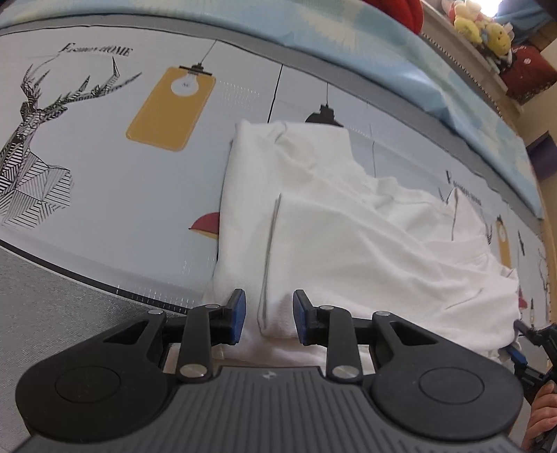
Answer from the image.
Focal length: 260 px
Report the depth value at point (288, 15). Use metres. roughly 0.319 m
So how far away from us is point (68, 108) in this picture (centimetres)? roughly 18.2 cm
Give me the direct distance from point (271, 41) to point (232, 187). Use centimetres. roughly 28.4 cm
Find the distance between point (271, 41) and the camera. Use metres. roughly 0.316 m
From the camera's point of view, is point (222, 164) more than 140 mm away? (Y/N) Y
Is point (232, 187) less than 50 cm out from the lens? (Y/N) Y
